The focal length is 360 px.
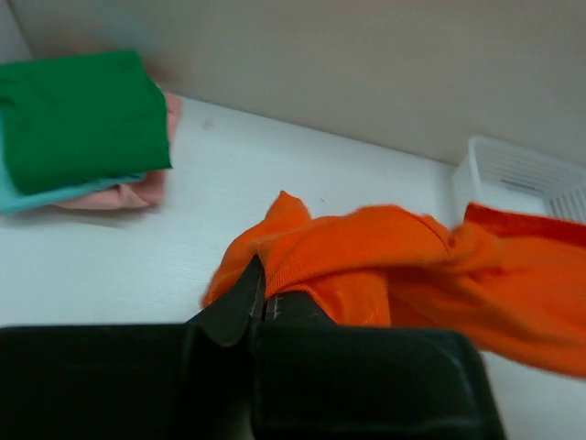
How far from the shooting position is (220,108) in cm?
71.9

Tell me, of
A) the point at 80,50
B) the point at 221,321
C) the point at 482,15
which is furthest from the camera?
the point at 80,50

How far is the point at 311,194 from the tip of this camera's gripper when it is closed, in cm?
56.0

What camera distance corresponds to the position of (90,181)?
0.496 metres

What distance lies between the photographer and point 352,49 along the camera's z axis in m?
0.597

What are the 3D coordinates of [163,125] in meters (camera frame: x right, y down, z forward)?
(-0.183, -0.146, 0.533)

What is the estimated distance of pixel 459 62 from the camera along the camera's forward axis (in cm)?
60.3

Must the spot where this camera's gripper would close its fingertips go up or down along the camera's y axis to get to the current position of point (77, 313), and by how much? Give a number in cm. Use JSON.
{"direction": "down", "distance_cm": 11.0}

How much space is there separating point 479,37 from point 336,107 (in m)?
0.264

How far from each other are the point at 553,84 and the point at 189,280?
0.709 m

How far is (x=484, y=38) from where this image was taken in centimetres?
55.9

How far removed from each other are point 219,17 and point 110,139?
0.852 ft

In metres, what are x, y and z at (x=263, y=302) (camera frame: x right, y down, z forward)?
(-0.006, 0.021, 0.095)

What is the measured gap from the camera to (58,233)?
54.0 centimetres

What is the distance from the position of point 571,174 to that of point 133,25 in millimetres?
970

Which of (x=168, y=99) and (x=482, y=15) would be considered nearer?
(x=482, y=15)

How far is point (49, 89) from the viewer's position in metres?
0.496

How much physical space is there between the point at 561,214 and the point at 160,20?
991 millimetres

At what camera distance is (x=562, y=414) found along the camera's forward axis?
0.663 metres

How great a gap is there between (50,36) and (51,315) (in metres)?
0.469

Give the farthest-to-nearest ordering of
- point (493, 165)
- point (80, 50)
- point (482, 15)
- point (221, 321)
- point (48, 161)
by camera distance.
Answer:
1. point (493, 165)
2. point (80, 50)
3. point (482, 15)
4. point (48, 161)
5. point (221, 321)

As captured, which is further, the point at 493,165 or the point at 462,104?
the point at 493,165

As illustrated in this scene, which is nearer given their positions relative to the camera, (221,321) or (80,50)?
(221,321)

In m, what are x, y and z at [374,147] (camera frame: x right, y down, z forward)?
(0.199, -0.170, 0.802)

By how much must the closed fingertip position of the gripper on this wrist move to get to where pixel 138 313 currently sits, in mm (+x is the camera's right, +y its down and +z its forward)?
(-211, 115, 377)

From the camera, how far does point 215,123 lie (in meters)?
0.701

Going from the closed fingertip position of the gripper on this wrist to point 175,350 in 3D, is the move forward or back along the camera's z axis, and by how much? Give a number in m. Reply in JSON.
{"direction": "back", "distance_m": 0.115}
